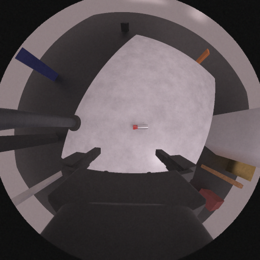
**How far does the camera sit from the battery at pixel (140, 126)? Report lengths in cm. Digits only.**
38.8

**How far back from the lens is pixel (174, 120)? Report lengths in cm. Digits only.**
40.6

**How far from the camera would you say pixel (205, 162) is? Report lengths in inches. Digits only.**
40.0

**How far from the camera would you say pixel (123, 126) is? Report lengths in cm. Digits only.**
41.1

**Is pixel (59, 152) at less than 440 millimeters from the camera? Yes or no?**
no

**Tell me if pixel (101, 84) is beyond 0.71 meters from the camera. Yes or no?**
no

